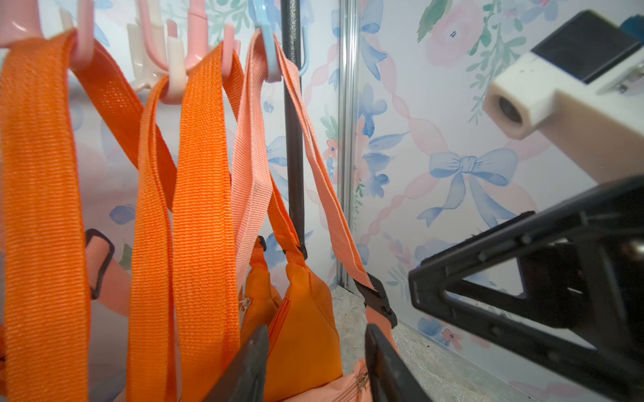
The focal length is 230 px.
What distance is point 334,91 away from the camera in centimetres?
56.5

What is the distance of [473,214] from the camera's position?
0.448 metres

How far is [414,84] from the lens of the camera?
0.471 m

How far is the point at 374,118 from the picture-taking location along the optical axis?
0.553 metres

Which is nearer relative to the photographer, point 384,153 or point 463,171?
point 463,171

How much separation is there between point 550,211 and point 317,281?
19.3 centimetres

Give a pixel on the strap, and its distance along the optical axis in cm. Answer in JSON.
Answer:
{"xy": [251, 156], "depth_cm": 13.0}

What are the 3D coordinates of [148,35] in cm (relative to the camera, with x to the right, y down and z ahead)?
(-9.6, -9.1, 12.8)

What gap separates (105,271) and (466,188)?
1.764 feet

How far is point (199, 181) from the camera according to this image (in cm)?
11.9

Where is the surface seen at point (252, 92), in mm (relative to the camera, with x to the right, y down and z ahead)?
(-39, -62, 133)

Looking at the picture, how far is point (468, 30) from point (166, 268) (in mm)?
535

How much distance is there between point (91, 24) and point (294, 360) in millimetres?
286

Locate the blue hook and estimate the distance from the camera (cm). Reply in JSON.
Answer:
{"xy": [268, 52], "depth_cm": 14.1}

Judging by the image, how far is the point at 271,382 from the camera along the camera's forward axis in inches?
9.07

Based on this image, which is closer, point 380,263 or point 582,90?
point 582,90

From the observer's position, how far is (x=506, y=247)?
88 mm

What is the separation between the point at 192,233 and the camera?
0.114 metres

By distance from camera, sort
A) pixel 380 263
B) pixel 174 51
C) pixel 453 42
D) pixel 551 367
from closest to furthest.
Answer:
pixel 551 367, pixel 174 51, pixel 453 42, pixel 380 263
